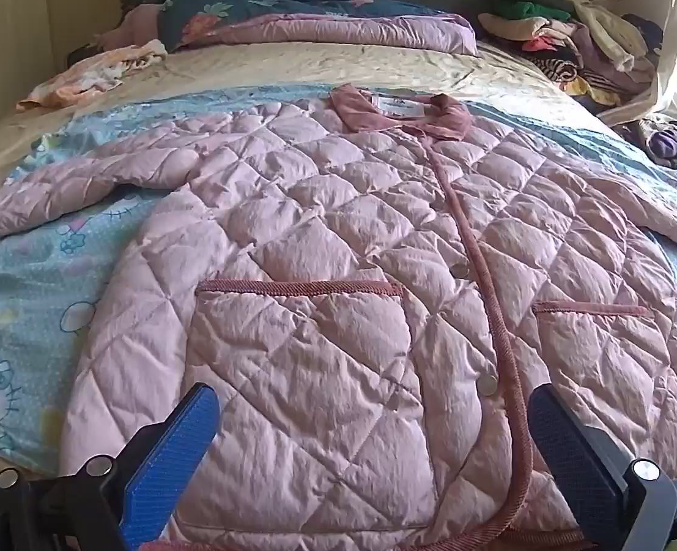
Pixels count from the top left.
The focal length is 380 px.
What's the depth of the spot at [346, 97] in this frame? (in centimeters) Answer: 55.2
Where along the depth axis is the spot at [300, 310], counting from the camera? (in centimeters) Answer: 20.9
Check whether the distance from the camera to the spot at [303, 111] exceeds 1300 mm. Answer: No.
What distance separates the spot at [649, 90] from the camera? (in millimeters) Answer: 1219
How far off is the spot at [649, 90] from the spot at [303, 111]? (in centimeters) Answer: 184.8
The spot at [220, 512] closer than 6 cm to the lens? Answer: No.
